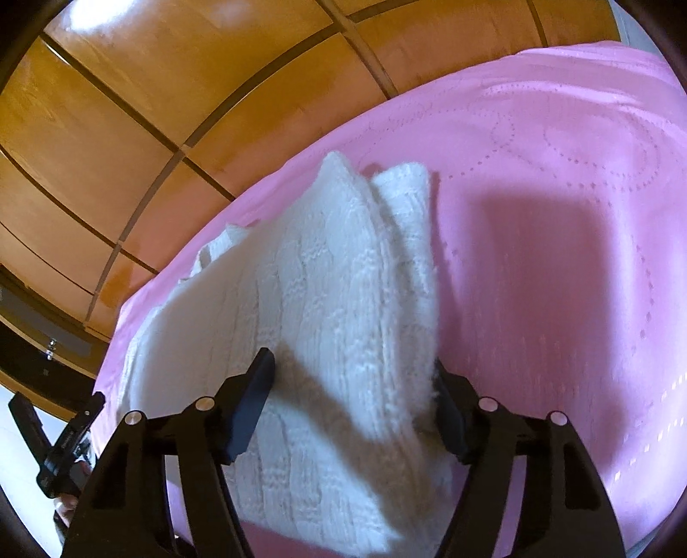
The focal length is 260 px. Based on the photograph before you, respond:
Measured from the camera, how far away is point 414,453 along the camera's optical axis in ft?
0.256

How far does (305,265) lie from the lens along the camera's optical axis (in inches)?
6.11

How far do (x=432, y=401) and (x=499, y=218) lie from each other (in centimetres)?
10.4

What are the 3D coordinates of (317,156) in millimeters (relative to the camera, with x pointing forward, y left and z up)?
(360, 35, 191)

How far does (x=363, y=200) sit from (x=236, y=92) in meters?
0.382

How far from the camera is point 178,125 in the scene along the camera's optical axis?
0.359 meters

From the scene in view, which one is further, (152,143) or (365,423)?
(152,143)

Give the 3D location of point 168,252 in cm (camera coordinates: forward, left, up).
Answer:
(60.5, 46.9, 8.8)

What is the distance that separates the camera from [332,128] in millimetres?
411

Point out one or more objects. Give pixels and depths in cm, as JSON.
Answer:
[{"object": "sweater", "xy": [326, 326], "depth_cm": 12.1}, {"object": "pink bedspread", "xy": [558, 258], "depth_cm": 9.4}]

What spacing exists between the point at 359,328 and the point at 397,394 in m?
0.032

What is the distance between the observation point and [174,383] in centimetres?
17.3

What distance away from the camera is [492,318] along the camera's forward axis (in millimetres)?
103

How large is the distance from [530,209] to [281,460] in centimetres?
18.1

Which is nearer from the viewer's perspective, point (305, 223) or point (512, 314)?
point (512, 314)

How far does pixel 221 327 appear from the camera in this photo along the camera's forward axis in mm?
169

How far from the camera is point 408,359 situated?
10.4cm

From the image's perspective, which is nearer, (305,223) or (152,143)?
(305,223)
